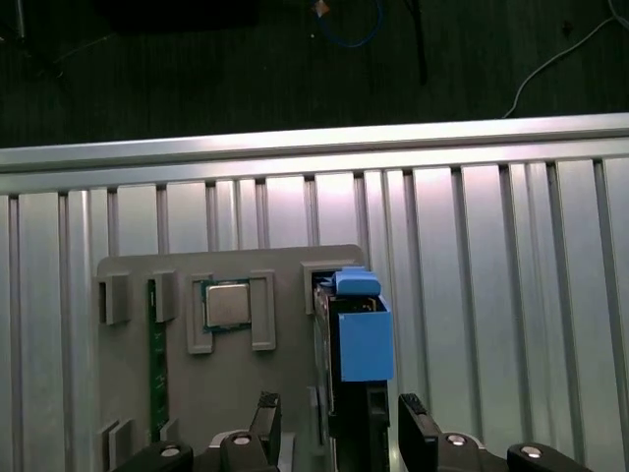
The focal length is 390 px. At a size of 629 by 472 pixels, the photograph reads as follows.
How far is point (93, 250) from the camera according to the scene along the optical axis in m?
0.301

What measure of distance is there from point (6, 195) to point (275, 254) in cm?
21.9

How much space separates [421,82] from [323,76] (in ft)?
0.946

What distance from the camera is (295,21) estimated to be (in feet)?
3.740

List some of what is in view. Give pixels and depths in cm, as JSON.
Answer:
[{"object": "disk", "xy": [363, 339], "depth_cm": 14.7}]

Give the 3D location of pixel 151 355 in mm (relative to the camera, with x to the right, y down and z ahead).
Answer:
(-113, 80, 268)

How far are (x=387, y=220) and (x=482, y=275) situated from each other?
86 mm

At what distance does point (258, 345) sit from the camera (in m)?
0.282

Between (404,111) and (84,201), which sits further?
(404,111)

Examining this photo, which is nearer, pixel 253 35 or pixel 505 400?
pixel 505 400

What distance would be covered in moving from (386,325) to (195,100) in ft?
3.697

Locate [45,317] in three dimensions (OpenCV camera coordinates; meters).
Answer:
(-0.208, 0.059, 0.297)

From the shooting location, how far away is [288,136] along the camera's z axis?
1.012 feet

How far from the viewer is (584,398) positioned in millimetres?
300

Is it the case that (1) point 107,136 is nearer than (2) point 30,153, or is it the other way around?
(2) point 30,153

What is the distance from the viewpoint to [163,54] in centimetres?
112.4

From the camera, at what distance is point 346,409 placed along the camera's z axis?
15.0 cm

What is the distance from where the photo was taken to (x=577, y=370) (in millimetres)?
300
